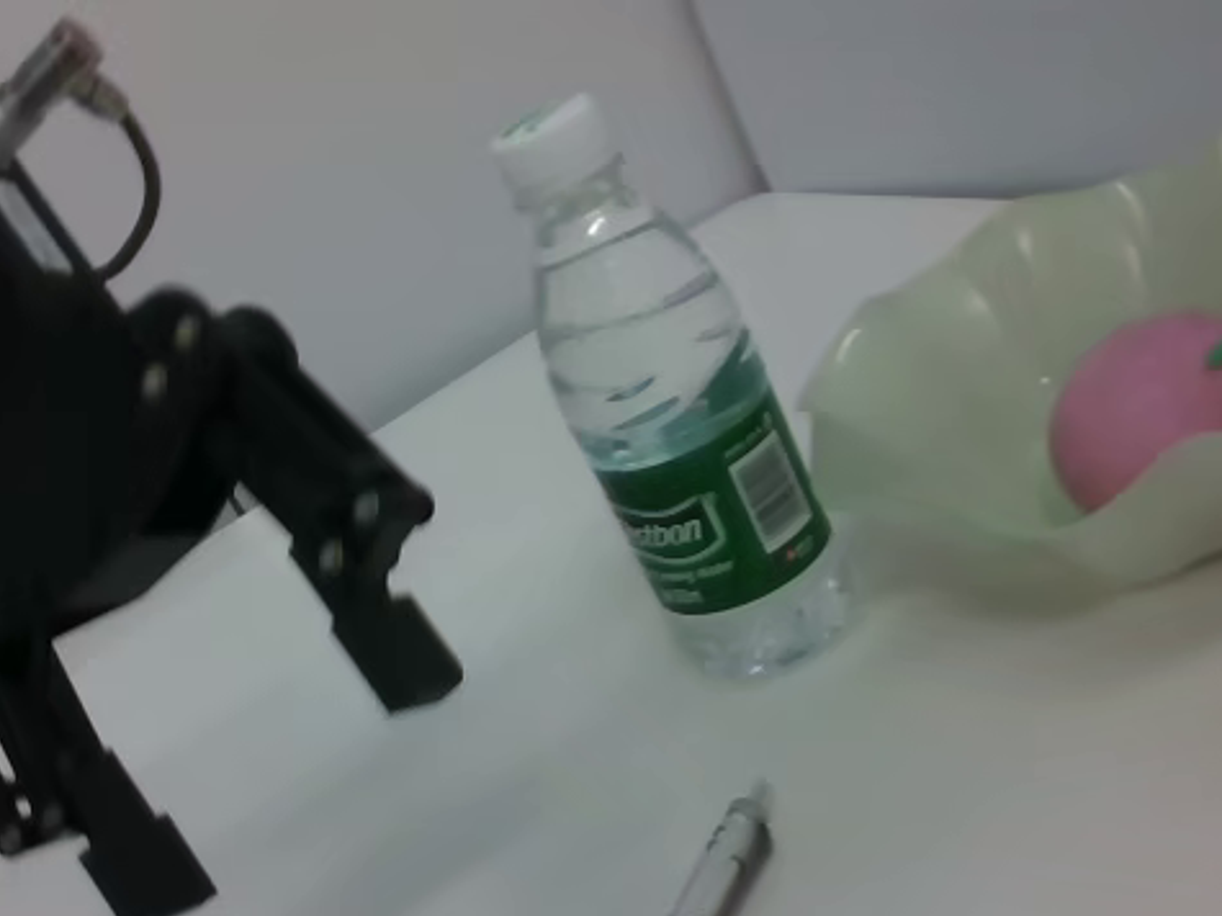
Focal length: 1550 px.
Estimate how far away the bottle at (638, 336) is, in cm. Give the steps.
Physical size ~ 17.7 cm
Endpoints: (534, 114), (792, 663)
Apparent size = sqrt((792 - 534)**2 + (663 - 114)**2) = 607 px
Distance = focal length * physical size / apparent size = 1550 * 17.7 / 607 = 45.2 cm
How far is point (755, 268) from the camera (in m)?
0.799
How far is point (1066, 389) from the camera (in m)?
0.435
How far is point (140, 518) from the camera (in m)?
0.290
